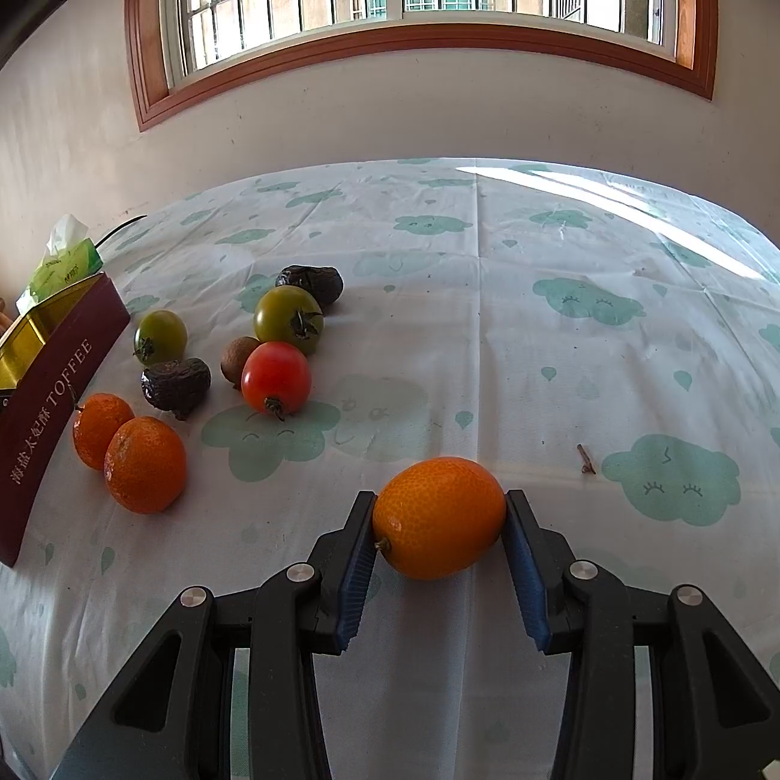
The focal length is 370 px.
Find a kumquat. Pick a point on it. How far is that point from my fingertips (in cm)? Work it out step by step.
Where the fingertips would meet: at (442, 509), depth ≈ 12.9 cm
Kumquat: at (440, 518), depth ≈ 9.5 cm
Ahead = object depth - fingertip depth = 9.5 - 12.9 = -3.4 cm
Right of the fingertips ≈ -0.1 cm
Down from the fingertips ≈ -0.7 cm
Straight-line distance = √(ahead² + right² + down²) = √((-3.4)² + (-0.1)² + (-0.7)²) = 3.5 cm
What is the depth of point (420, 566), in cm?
9.5
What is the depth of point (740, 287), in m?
0.235
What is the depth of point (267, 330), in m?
0.160
